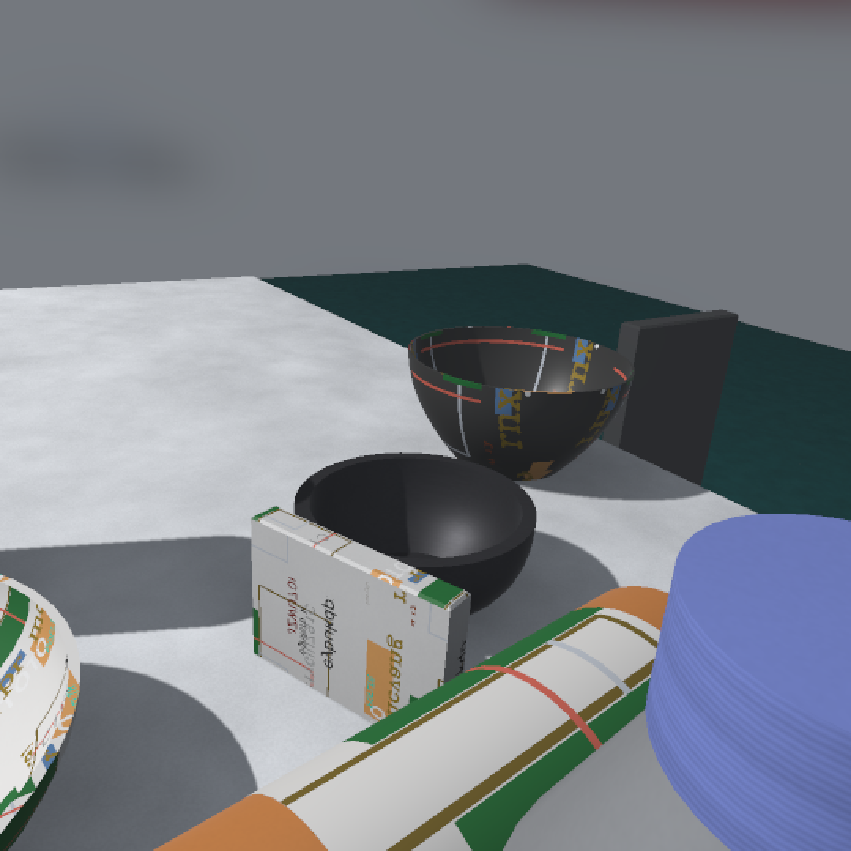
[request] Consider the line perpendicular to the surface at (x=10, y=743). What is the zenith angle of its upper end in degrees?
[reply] about 44 degrees
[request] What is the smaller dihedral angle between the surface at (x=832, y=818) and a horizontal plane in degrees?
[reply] about 90 degrees
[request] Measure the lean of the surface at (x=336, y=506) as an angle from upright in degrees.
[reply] about 15 degrees
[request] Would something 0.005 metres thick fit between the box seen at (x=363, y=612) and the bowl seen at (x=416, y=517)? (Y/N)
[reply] Y
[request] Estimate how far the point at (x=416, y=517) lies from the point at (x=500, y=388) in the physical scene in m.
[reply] about 0.065 metres
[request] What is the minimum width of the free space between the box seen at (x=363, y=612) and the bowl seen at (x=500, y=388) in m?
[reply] about 0.123 metres
